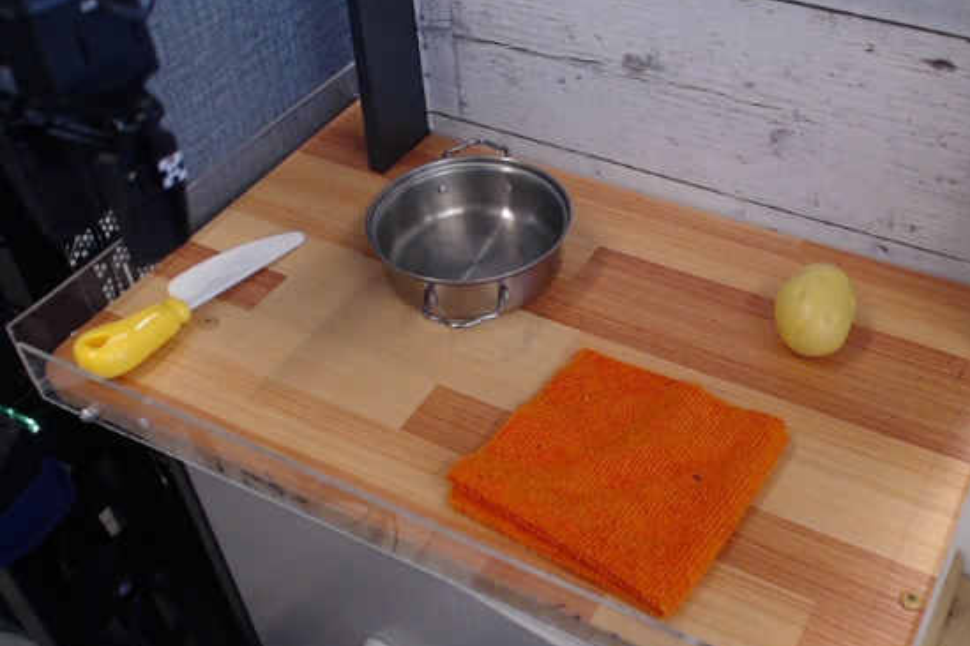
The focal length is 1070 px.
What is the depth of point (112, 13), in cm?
39.8
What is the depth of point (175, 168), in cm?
39.9
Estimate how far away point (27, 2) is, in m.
0.37
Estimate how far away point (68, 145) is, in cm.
41.7
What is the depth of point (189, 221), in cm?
42.8
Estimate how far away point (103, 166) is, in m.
0.39
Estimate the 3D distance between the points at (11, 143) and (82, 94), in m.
0.05
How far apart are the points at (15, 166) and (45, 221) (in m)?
0.03
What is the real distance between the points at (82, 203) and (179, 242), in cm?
5.9
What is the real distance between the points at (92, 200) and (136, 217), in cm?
7.3
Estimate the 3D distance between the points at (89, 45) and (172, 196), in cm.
6.2
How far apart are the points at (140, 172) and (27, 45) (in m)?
0.06
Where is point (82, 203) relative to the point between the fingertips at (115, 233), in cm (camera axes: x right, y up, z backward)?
-2.0, 1.4, -1.3
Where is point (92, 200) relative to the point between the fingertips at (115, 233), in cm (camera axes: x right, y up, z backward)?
-1.7, 1.7, -1.7
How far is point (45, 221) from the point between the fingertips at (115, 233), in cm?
3.0
